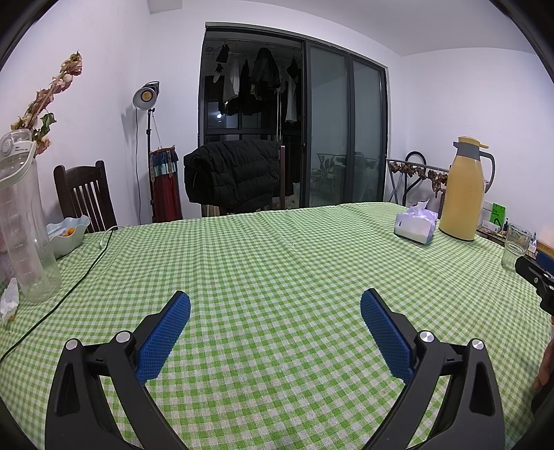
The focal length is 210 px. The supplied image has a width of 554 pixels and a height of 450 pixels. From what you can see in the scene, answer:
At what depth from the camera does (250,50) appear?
6.995 ft

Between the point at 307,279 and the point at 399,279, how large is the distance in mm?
158

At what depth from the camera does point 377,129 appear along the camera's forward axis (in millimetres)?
2293

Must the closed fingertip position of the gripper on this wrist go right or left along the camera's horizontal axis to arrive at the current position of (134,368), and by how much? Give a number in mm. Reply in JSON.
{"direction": "left", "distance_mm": 51}

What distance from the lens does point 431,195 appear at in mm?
2181

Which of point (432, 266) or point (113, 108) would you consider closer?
point (432, 266)

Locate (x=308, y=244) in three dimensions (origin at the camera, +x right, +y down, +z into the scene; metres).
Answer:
(0.072, 0.022, 0.439)

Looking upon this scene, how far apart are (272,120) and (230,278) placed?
11.135 feet

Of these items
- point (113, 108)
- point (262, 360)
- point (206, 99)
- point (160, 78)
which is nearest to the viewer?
point (262, 360)

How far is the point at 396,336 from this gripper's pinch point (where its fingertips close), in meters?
0.080

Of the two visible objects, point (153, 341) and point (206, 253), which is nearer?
point (153, 341)

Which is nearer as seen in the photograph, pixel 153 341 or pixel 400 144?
pixel 153 341

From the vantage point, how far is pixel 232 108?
3.058 meters

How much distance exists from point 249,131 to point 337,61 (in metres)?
1.924

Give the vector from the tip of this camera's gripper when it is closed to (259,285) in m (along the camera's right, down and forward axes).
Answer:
(-0.020, 0.041, 0.173)

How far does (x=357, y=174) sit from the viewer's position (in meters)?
2.430

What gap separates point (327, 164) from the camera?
2.235m

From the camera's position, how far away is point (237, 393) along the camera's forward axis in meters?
0.144

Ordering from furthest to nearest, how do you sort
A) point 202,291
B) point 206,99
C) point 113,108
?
point 206,99, point 113,108, point 202,291

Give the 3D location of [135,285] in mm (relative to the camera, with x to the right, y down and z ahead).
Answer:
(-214, 81, 274)

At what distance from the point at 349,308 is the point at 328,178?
223.5 cm

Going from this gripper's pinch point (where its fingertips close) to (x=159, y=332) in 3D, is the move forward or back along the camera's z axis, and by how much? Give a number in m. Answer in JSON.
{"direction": "back", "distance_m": 0.055}

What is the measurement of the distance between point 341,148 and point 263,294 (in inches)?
92.24

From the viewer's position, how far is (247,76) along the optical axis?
2404 mm

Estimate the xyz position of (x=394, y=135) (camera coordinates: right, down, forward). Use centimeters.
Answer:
(162.9, -131.5, 232.2)

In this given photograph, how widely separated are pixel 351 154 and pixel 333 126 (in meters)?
0.405

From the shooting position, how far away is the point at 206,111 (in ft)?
9.676
